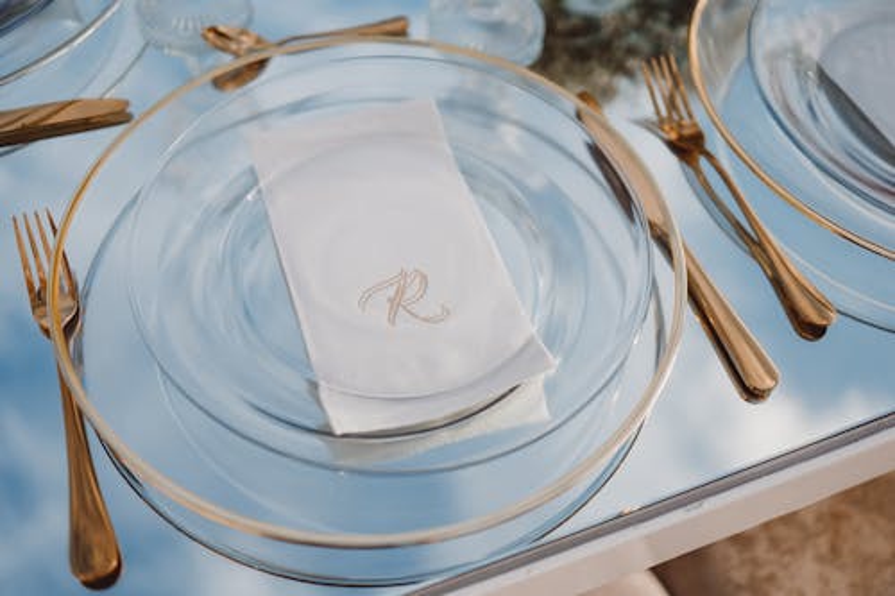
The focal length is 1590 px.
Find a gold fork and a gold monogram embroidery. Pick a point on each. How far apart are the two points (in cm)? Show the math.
Gold fork: at (81, 475), depth ≈ 81.7 cm
Gold monogram embroidery: at (405, 296), depth ≈ 86.1 cm
Difference in the image plane ≈ 18.9 cm
Depth difference = 86.1 - 81.7 = 4.4 cm
Straight-line distance = sqrt(difference in the image plane^2 + depth difference^2) = sqrt(18.9^2 + 4.4^2) = 19.4 cm
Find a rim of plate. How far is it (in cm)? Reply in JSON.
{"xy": [414, 536], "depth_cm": 75.4}
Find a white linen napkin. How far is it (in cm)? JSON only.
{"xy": [391, 269], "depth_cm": 87.0}
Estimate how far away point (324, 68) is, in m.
0.939
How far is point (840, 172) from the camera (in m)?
0.917
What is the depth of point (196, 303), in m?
0.846
